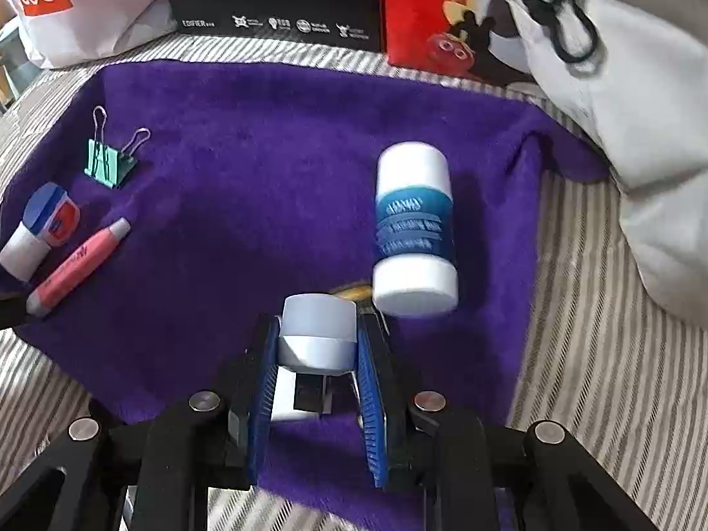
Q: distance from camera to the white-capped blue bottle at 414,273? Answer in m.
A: It's about 0.150 metres away.
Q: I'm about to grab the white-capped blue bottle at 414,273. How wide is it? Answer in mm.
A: Something like 33 millimetres.
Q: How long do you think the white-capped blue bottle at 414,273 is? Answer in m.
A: Somewhere around 0.081 metres.
